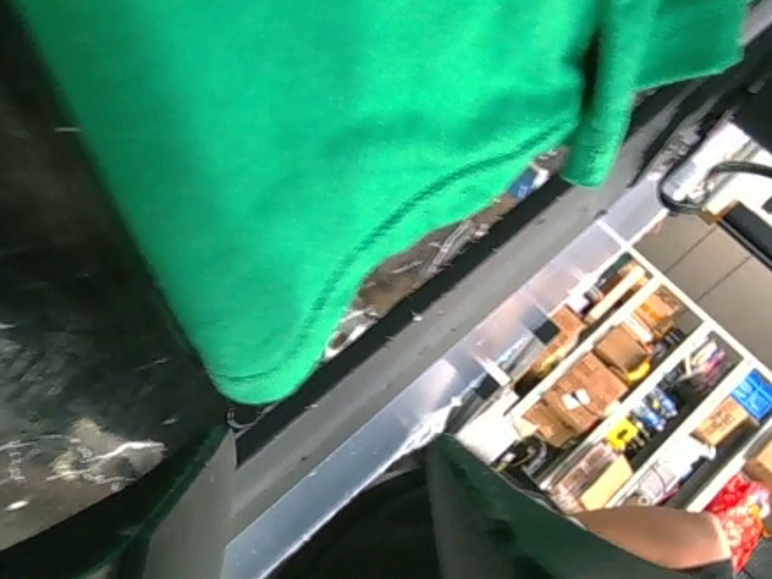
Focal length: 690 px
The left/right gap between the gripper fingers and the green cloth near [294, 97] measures 4 millimetres to the left.
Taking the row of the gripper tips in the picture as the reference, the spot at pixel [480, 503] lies below it.
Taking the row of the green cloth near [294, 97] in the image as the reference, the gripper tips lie below it.
